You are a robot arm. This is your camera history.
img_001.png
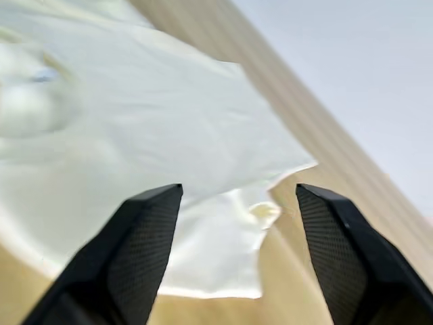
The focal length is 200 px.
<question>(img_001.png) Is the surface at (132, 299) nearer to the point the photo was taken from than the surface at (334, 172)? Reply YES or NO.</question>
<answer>YES.</answer>
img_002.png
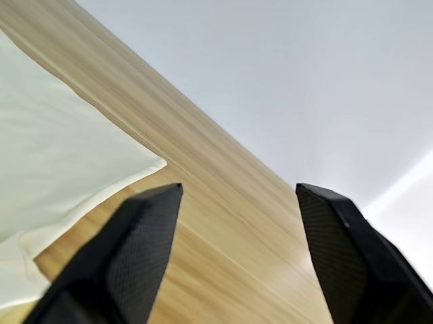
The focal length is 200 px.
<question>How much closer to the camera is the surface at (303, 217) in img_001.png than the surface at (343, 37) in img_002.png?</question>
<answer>419 mm.</answer>
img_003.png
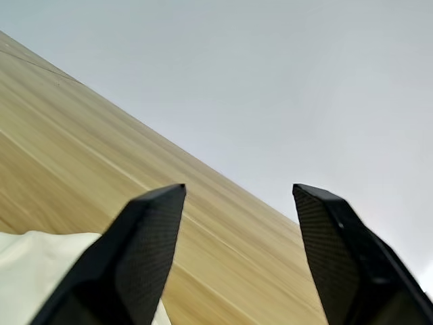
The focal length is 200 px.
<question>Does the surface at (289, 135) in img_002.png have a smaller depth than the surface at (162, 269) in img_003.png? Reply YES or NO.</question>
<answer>NO.</answer>
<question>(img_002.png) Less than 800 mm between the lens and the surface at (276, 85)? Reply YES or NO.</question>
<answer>YES.</answer>
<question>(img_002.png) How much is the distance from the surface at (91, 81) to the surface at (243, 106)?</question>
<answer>393 mm.</answer>
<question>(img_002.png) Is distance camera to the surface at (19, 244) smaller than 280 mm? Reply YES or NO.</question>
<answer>YES.</answer>
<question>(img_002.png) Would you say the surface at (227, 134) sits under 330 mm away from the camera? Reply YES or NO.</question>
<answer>NO.</answer>
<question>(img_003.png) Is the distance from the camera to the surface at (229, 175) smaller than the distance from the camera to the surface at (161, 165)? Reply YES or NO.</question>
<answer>NO.</answer>
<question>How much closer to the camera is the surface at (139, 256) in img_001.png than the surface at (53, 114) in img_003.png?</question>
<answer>318 mm.</answer>
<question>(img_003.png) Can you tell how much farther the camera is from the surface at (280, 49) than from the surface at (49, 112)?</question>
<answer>90 mm.</answer>
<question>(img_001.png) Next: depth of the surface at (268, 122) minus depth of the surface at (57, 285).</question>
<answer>364 mm.</answer>
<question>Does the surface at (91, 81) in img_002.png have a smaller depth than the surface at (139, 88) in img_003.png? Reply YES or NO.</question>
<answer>YES.</answer>
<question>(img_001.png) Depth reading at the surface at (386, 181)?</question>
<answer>543 mm.</answer>
